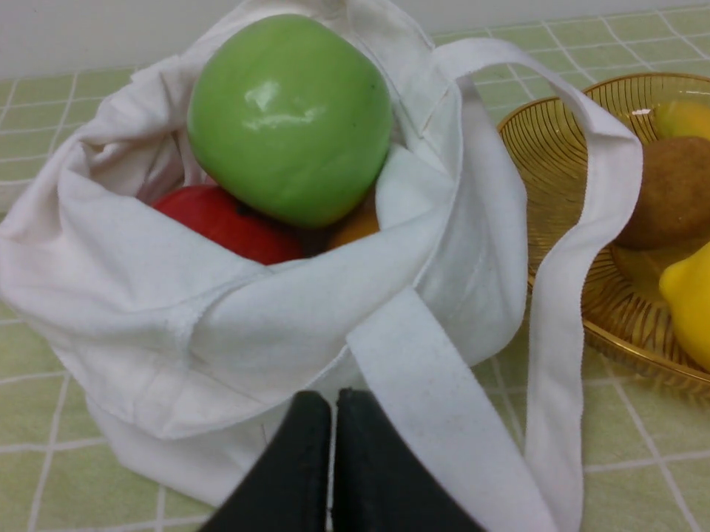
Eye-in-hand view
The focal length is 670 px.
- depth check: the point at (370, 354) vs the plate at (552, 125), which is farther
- The plate at (552, 125) is farther.
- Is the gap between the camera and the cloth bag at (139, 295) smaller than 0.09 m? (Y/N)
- N
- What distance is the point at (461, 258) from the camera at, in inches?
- The point at (461, 258) sits about 8.6 in away.
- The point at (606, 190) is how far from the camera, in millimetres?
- Maybe 291 mm.
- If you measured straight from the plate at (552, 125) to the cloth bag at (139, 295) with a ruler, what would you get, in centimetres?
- About 27.9 cm, straight-line.
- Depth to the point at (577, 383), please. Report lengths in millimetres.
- Roughly 263 mm.
